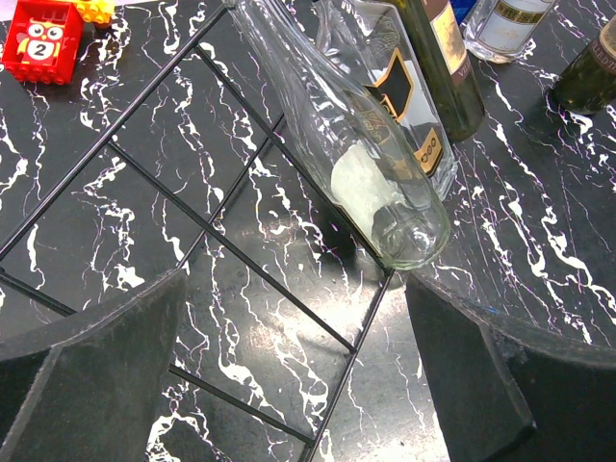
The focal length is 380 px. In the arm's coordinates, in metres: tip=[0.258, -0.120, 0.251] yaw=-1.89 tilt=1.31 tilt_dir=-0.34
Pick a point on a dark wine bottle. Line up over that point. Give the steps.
Dark wine bottle: pixel (430, 24)
Spot straight below the gripper: (276, 356)
Error right in the image: about 0.128 m
Error up in the image: about 0.278 m
Image right, in the arm's axes = (cos(yaw), sin(yaw)) = (cos(-1.89), sin(-1.89)) = (-0.314, -0.949)
Image up, in the arm's axes = (-sin(yaw), cos(yaw)) = (0.949, -0.314)
Move = error right * image right + error up * image up = 0.128 * (-0.314, -0.949) + 0.278 * (0.949, -0.314) = (0.224, -0.209) m
New position = tip + move = (0.258, -0.120) + (0.224, -0.209) = (0.482, -0.329) m
Distance to move = sqrt(0.224^2 + (-0.209)^2) = 0.306 m
Lined up before moving (within 0.02 m)? 0.306 >= 0.02, so no
